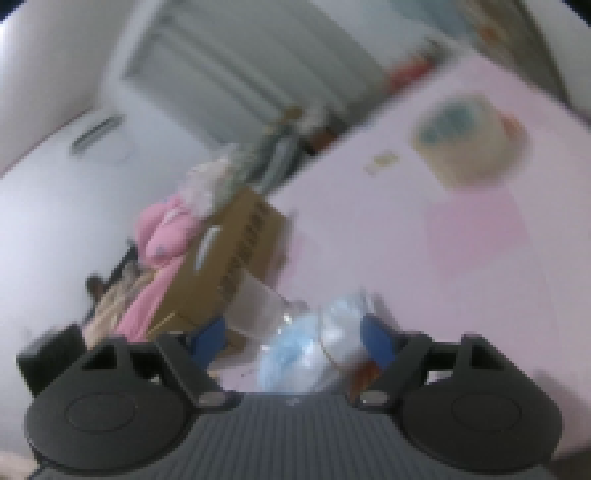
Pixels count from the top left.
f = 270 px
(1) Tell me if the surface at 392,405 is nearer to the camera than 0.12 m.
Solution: yes
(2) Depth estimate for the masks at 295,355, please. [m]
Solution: about 0.183 m
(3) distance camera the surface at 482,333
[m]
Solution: about 0.143 m
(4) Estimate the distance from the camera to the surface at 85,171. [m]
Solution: about 2.303 m
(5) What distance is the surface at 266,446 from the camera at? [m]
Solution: about 0.040 m
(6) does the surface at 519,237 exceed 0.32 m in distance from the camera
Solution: no
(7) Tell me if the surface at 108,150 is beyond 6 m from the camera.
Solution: no
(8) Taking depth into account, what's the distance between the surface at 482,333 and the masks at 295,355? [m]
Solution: about 0.129 m
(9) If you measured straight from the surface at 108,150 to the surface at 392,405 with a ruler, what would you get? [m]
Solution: about 3.607 m
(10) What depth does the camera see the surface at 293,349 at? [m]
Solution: about 0.190 m
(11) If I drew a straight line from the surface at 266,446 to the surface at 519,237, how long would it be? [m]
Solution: about 0.209 m
